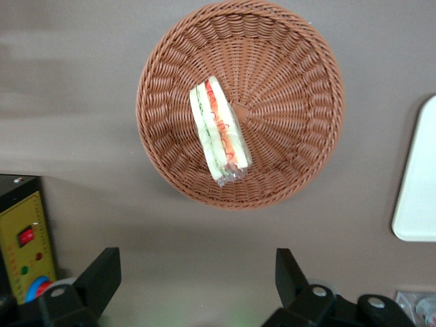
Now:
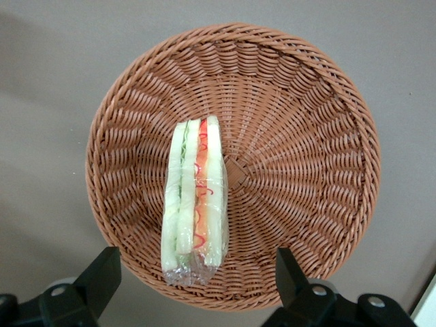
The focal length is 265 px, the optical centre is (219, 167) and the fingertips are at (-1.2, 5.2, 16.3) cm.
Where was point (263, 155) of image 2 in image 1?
[256, 91]
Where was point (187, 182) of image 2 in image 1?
[210, 125]
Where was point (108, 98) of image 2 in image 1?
[140, 90]
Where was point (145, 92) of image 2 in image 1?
[161, 77]
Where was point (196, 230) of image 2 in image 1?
[226, 150]
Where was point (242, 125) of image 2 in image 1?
[234, 75]
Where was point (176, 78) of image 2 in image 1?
[177, 59]
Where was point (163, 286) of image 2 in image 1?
[219, 202]
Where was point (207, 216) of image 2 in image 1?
[230, 139]
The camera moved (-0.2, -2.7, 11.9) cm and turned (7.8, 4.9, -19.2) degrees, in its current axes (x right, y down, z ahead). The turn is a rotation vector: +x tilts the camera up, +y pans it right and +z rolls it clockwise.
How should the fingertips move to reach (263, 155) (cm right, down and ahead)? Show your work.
Match in image 1: (256, 91)
Lens distortion: small
Corrected for the turn = (256, 91) rotated by (-7.8, -4.9, 19.2) degrees = (249, 141)
Disparity in x = 249 − 263 = -14 px
Pixels from centre = 249 − 219 = 30 px
Depth = (focal length × move right − pixels from centre × move ahead) ÷ disparity = (265 × (-0.2) − 30 × 11.9) ÷ (-14) = (-53 − 357) ÷ (-14) = -410 ÷ (-14) = 29.3 cm
Right of the camera = (x − centre x) × depth ÷ focal length = (263 − 219) × 29.3 ÷ 265 = 4.9 cm
Down from the camera = (y − centre y) × depth ÷ focal length = (155 − 167) × 29.3 ÷ 265 = -1.3 cm
Offset = (right, down, depth) − fingertips = (4.9, -1.3, 29.3) − (-1.2, 5.2, 16.3) = (6.1, -6.5, 13.0) cm
Between the fingers? no
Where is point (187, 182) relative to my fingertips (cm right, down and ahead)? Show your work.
Match in image 1: (210, 125)
Lens distortion: small, but the point shifts too little to triangulate reliably
Depth ≈ 23.1 cm
Right of the camera = (x − centre x) × depth ÷ focal length = (187 − 219) × 23.1 ÷ 265 = -2.8 cm
Down from the camera = (y − centre y) × depth ÷ focal length = (182 − 167) × 23.1 ÷ 265 = 1.3 cm
Offset = (right, down, depth) − fingertips = (-2.8, 1.3, 23.1) − (-1.2, 5.2, 16.3) = (-1.6, -3.9, 6.8) cm
Between the fingers? no
